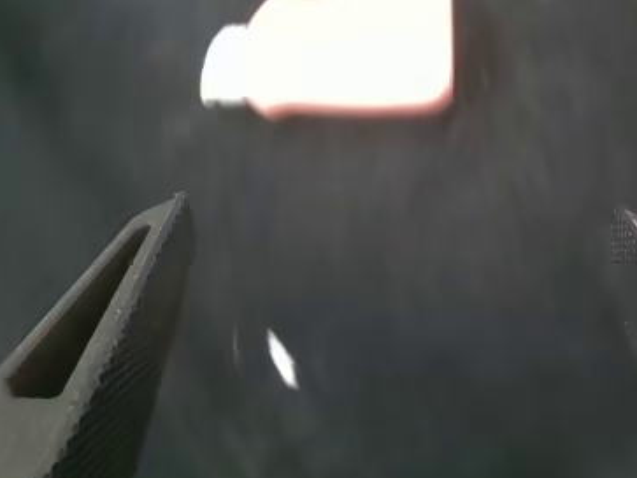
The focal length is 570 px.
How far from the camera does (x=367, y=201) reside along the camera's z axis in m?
0.269

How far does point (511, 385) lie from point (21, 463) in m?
0.218

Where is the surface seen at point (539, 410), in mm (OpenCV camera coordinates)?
(97, 75, 243)

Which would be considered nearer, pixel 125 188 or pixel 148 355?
pixel 148 355

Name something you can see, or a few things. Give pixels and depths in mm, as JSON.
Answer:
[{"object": "pink tube", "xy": [350, 65], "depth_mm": 249}]

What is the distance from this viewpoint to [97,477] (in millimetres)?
81

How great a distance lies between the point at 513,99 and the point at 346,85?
7.5 centimetres

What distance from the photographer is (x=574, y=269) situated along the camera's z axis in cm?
24.0

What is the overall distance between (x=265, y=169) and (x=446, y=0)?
0.372 ft

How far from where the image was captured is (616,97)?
9.35 inches

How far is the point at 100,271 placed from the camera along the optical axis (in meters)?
0.100

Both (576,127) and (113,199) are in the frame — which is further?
(113,199)

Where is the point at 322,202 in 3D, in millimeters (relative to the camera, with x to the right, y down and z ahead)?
(2, -17, 276)

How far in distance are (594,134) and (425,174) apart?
0.075 m

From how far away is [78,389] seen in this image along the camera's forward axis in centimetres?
8.0

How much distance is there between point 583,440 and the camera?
0.237 meters

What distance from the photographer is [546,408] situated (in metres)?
0.242
